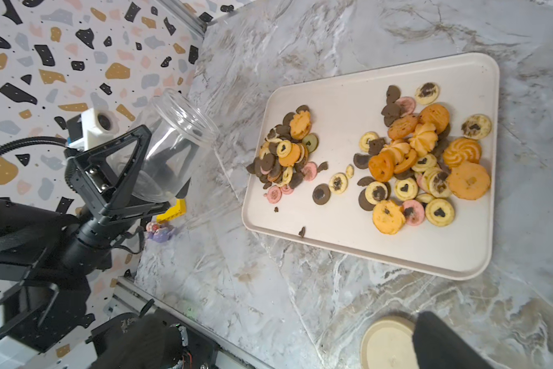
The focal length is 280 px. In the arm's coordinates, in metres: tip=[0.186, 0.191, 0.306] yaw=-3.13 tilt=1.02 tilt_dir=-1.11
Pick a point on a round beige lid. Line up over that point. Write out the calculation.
Round beige lid: at (390, 365)
Spot straight below the gripper: (440, 308)
Error right in the image ~ -0.059 m
Error up in the image ~ -0.055 m
Image right, in the arm's axes = (cos(yaw), sin(yaw)) = (cos(-3.13), sin(-3.13)) = (-1.000, -0.012)
Image up, in the arm's axes = (-sin(yaw), cos(yaw)) = (0.012, -1.000)
Move = error right * image right + error up * image up = -0.059 * (-1.000, -0.012) + (-0.055) * (0.012, -1.000) = (0.058, 0.056) m
Target = tip + move = (0.186, 0.191) + (0.058, 0.056) = (0.244, 0.247) m
Distance to move = sqrt(0.058**2 + 0.056**2) = 0.081 m
Already lined up (within 0.02 m)? 0.081 >= 0.02, so no
